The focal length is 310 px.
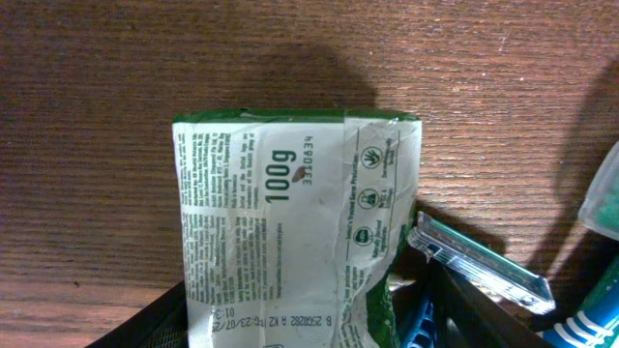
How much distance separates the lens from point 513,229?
10.1 centimetres

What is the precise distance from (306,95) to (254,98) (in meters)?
0.015

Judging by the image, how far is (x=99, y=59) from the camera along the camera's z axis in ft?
0.292

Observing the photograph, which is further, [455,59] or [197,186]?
[455,59]

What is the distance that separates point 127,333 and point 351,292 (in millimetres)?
46

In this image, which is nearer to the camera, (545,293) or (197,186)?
(197,186)

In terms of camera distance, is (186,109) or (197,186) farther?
(186,109)

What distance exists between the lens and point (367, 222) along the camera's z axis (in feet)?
0.216

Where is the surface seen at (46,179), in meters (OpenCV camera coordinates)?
(-0.079, 0.002, 0.095)

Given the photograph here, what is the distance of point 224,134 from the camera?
2.40 inches

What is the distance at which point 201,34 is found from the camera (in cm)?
8.8

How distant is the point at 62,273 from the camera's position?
10.0cm

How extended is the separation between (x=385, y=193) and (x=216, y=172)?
35mm

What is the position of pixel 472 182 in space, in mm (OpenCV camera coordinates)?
(52, 3, 97)

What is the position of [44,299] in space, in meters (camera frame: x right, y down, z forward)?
(-0.086, 0.041, 0.102)

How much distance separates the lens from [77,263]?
0.328 feet

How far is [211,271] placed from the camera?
2.63 inches

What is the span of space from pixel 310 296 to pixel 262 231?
1.8cm

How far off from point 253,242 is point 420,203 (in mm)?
57

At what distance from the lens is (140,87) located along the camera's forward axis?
0.090m

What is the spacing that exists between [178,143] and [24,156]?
66 millimetres
